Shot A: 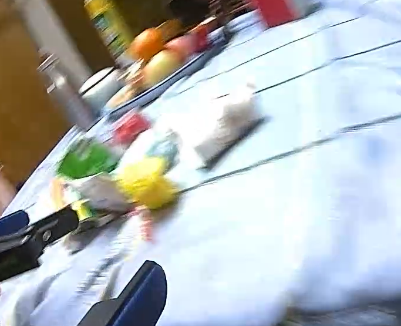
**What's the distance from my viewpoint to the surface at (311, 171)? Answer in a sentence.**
It's about 0.25 m away.

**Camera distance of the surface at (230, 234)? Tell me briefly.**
0.24 m or so.

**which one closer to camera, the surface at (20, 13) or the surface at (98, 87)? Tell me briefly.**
the surface at (98, 87)

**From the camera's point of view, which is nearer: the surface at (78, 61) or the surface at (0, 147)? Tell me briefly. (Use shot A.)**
The surface at (0, 147), I think.

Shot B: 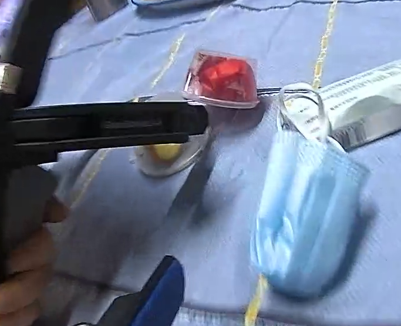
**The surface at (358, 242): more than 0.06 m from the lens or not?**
yes

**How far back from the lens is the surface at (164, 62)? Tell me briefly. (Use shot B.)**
0.35 m from the camera.

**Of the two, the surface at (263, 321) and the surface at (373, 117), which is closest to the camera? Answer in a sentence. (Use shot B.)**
That's the surface at (263, 321).

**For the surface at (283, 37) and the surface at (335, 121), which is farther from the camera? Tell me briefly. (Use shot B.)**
The surface at (283, 37), I'd say.

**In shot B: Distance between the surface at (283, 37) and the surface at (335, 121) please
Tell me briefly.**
About 0.15 m, straight-line.

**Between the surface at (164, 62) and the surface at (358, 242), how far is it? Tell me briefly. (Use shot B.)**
Roughly 0.27 m.

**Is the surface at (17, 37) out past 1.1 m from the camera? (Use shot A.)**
yes

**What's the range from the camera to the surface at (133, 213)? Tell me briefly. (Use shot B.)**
Looks like 0.22 m.

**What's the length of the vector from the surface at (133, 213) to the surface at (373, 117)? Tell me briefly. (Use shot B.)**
~0.15 m

